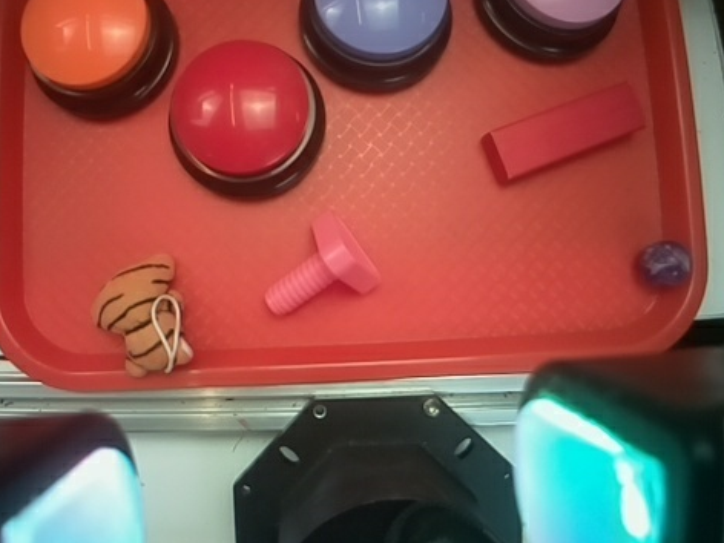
So how far is the red button at pixel (x=244, y=111) from the small red block at pixel (x=563, y=134)?
Approximately 17.6 centimetres
What's the depth to the small red block at pixel (x=563, y=134)?
Approximately 28.6 centimetres
Is the surface at (x=471, y=292) further away from the camera than the red button at pixel (x=244, y=111)? Write 1 for yes and 0 for no.
1
Camera-wise, the surface at (x=333, y=270) or the surface at (x=194, y=341), which is closer?
The surface at (x=333, y=270)
What's the distance to the surface at (x=256, y=306) from the camera position?
Approximately 28.6 centimetres
In the actual world, the red tray at pixel (x=327, y=362) is how far from the surface at (x=333, y=270)?
Approximately 6.2 centimetres
Tell me how far into the scene the red tray at pixel (x=327, y=362) sits, measured from the camera.
Approximately 28.0 centimetres
